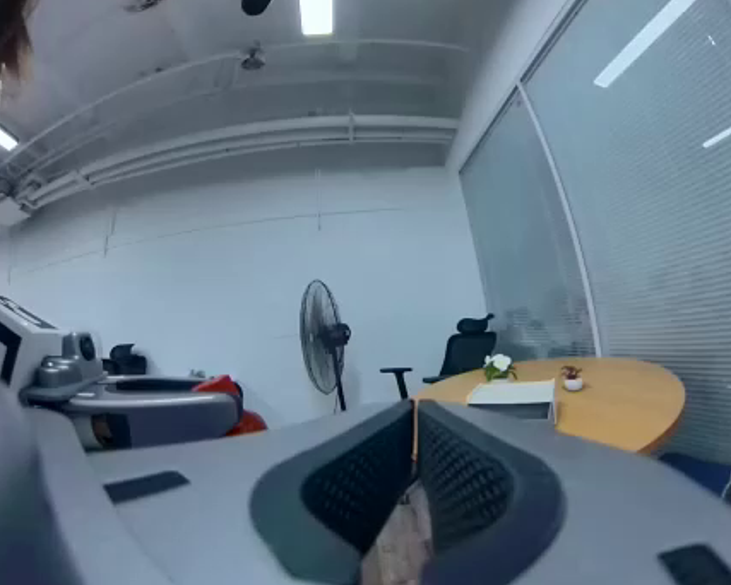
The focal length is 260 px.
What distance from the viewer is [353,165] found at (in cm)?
248.5

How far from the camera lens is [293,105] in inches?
92.55

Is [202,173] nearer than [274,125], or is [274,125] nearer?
[274,125]

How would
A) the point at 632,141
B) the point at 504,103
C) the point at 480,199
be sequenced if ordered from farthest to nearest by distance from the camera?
the point at 480,199, the point at 504,103, the point at 632,141

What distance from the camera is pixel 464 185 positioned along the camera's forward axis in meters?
2.113

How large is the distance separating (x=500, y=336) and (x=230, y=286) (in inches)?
94.57

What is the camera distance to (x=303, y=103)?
7.728 ft

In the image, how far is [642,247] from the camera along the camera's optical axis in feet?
2.049

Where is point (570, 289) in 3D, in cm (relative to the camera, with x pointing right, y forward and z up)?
(105.9, 107.2, 0.0)

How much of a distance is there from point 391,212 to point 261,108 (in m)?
1.828

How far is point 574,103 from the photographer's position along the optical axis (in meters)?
0.780

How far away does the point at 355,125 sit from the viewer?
1.965 meters

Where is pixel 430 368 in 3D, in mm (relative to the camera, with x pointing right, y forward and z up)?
(543, 2132, -666)

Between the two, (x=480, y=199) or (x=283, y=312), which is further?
(x=283, y=312)

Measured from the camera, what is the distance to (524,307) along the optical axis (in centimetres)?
150.8

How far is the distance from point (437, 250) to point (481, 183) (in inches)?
28.71

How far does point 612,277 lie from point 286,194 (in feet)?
8.675

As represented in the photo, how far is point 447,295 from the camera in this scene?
2209mm

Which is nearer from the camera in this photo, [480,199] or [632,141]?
[632,141]

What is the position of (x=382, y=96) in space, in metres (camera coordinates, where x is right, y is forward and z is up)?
(0.098, 2.341, 2.094)

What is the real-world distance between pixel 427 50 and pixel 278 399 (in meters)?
3.542

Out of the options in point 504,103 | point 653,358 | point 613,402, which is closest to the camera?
point 613,402

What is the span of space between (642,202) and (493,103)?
133.0 cm
